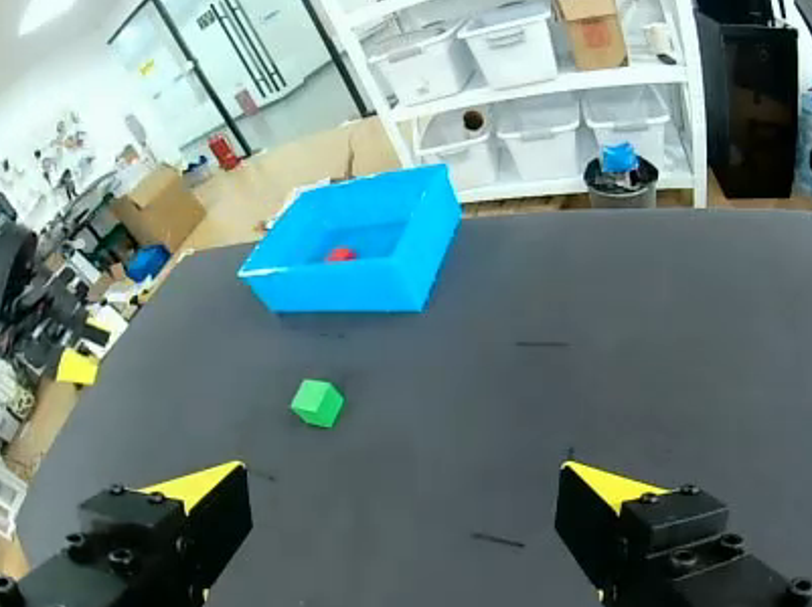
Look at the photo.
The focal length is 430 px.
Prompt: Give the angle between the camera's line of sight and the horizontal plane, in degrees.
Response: 39

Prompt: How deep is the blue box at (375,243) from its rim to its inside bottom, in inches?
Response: 2.7

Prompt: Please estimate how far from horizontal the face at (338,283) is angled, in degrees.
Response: 88

